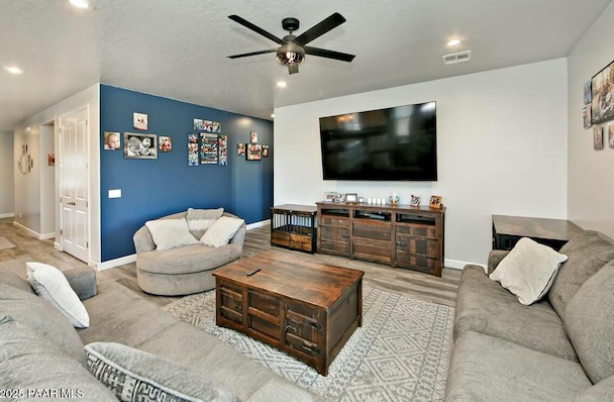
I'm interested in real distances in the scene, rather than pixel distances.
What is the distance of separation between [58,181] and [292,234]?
4381mm

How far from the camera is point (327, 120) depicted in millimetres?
4723

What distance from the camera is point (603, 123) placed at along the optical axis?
236cm

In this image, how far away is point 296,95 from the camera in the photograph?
15.8ft

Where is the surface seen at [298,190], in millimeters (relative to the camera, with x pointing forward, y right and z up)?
(5608, -166, 211)

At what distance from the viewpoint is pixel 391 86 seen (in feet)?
14.3

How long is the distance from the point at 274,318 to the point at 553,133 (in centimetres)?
384

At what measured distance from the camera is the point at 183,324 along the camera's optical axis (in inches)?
70.0

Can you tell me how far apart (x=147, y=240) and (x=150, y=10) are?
8.04 feet

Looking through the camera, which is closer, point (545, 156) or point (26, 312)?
point (26, 312)

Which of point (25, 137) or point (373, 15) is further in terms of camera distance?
point (25, 137)

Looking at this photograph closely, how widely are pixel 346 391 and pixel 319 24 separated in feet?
8.07

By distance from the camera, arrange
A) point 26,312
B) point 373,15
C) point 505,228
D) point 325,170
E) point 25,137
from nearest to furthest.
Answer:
1. point 26,312
2. point 373,15
3. point 505,228
4. point 325,170
5. point 25,137

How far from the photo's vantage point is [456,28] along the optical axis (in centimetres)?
259

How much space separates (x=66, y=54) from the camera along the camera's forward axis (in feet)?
10.0

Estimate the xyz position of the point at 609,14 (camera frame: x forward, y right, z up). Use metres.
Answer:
(2.22, 2.41, 1.49)

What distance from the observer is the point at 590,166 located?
266 cm

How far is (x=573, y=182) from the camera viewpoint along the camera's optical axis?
3.14 m

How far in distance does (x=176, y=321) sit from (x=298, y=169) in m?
4.04

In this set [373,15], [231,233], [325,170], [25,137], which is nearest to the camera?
[373,15]

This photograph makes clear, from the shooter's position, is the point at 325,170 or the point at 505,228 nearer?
the point at 505,228

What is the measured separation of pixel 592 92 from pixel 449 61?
52.8 inches

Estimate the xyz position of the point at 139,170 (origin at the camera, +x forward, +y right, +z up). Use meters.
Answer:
(4.57, -2.66, 0.49)
